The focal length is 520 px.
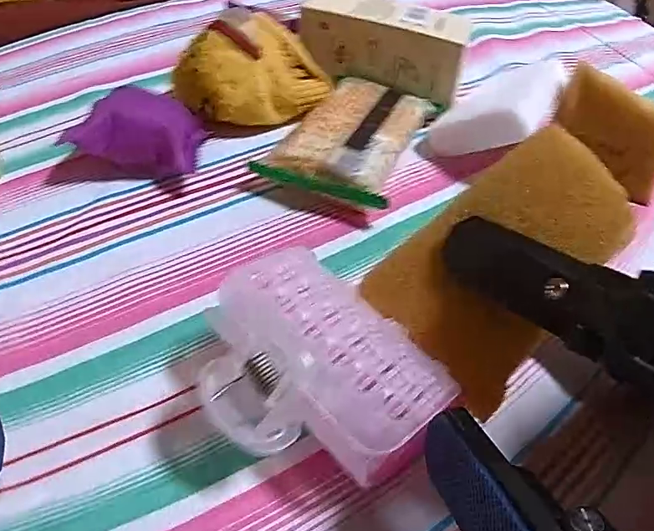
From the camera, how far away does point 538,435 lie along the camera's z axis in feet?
0.504

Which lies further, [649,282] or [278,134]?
[278,134]

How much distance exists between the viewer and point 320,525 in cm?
12.7

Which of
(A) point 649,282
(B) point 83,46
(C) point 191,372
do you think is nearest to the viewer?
(A) point 649,282

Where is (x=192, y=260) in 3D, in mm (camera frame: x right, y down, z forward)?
(-50, -2, 188)

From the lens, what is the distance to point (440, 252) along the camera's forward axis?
0.143 m

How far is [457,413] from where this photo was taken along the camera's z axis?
0.111 meters

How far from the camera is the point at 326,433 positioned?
123mm

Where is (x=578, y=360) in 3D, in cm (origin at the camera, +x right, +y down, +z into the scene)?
(9.6, 3.5, 17.6)

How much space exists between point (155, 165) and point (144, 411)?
111 millimetres

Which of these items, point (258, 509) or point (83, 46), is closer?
point (258, 509)

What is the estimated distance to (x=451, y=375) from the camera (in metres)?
0.134

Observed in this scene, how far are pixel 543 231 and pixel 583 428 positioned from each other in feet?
0.250

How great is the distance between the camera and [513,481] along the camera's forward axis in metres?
0.086

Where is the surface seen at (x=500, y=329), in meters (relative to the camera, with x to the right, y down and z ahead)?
(0.047, 0.017, 0.133)

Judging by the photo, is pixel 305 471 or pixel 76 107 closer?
pixel 305 471

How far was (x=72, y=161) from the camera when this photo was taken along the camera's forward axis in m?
0.221

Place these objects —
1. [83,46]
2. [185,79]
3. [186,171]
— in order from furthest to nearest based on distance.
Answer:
1. [83,46]
2. [185,79]
3. [186,171]

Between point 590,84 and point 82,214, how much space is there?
0.833 feet

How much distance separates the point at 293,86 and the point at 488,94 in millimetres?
101

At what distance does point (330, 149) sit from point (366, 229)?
1.47 inches

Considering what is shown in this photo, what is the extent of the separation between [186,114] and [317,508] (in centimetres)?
17.5

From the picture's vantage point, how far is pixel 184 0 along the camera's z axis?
390 millimetres
